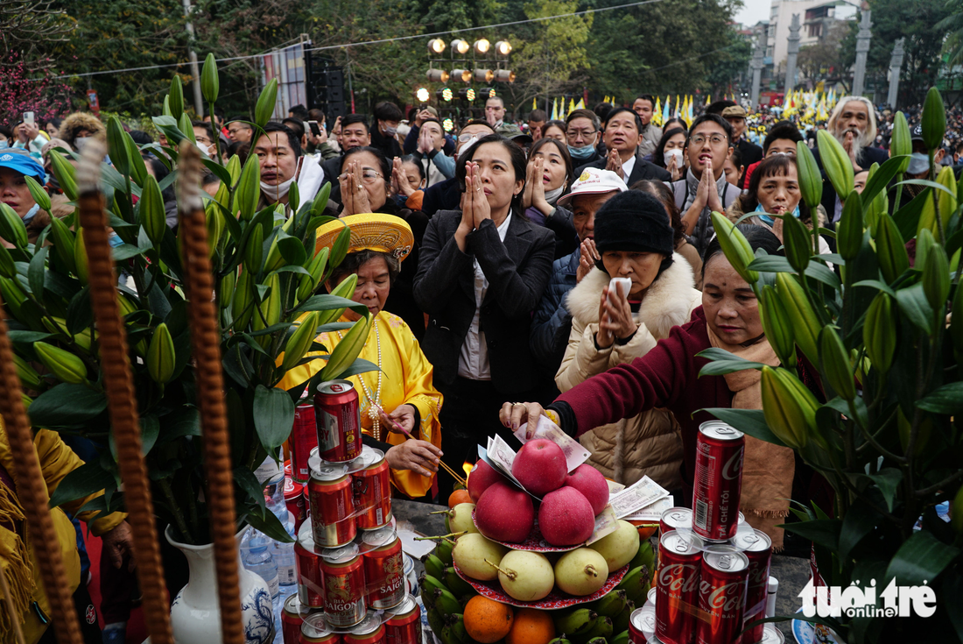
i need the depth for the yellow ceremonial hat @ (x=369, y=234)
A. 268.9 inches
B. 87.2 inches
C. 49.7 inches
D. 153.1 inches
B.
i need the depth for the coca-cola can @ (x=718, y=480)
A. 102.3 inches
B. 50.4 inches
B.
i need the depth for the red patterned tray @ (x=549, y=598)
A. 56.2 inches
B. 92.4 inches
A.
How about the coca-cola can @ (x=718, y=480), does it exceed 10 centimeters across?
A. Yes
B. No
B.
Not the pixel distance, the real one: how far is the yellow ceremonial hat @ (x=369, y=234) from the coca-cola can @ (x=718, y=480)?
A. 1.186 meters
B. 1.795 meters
A.
